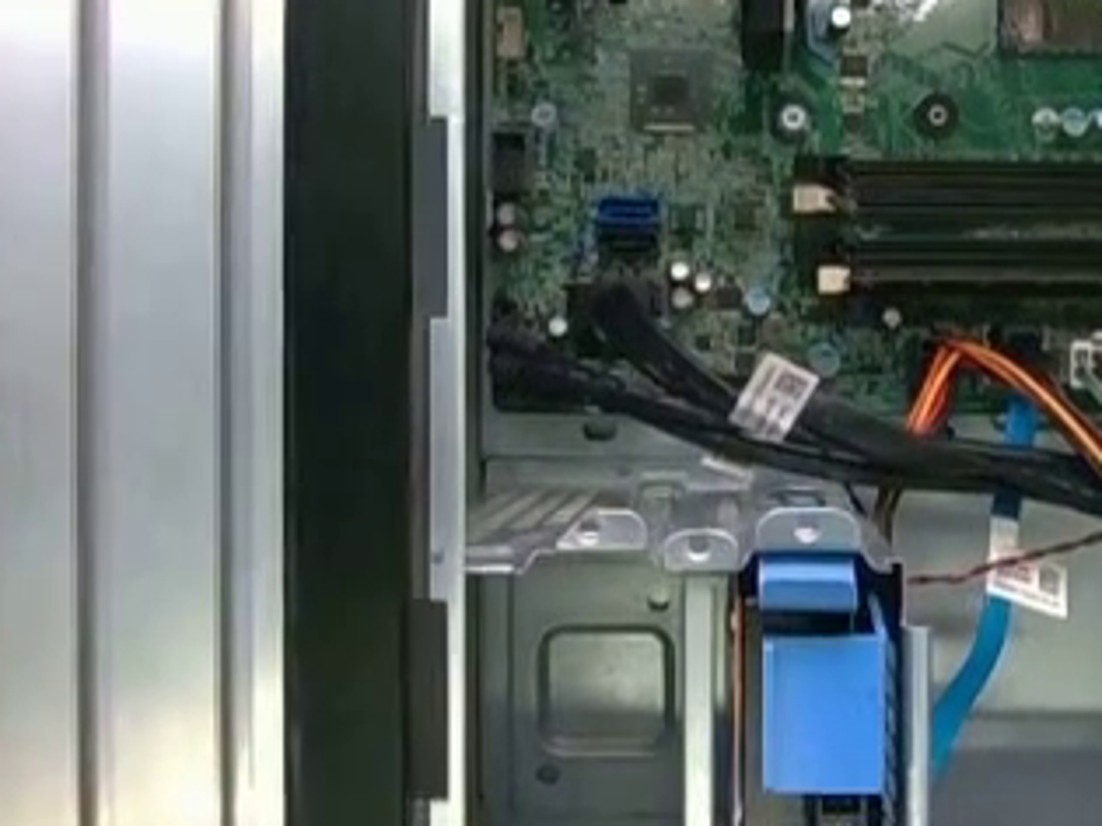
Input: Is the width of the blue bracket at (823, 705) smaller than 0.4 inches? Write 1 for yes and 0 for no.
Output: 0
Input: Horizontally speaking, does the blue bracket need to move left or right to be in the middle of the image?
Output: left
